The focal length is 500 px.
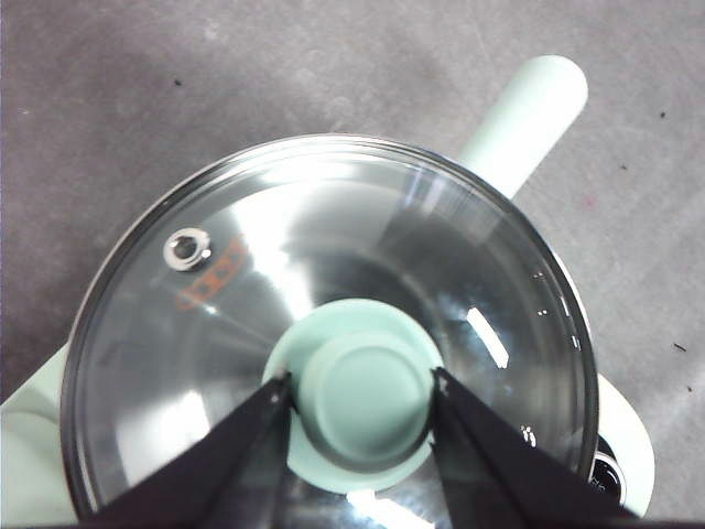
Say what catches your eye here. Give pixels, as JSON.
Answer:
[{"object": "glass lid", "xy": [332, 254]}]

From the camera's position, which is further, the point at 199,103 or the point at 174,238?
the point at 199,103

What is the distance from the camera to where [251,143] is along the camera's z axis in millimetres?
306

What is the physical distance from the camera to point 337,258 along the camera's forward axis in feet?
0.503

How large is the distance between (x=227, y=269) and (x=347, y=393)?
63 mm

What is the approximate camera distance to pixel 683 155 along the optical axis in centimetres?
35.0

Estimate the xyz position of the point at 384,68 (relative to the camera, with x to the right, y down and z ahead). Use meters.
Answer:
(0.016, -0.129, 0.329)

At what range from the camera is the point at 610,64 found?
354 mm

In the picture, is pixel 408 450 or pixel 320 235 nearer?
pixel 408 450

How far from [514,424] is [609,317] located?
0.651 feet

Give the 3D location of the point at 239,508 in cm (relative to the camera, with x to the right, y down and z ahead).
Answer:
(-2.1, 4.1, 8.5)

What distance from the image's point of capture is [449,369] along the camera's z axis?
0.509 ft

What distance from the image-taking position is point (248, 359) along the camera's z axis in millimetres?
148

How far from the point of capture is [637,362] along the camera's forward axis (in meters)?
0.320

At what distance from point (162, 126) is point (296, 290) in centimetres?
20.2

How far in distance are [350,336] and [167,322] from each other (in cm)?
6.6

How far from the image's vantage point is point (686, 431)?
31.7cm

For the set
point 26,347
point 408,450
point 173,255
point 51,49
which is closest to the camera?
point 408,450
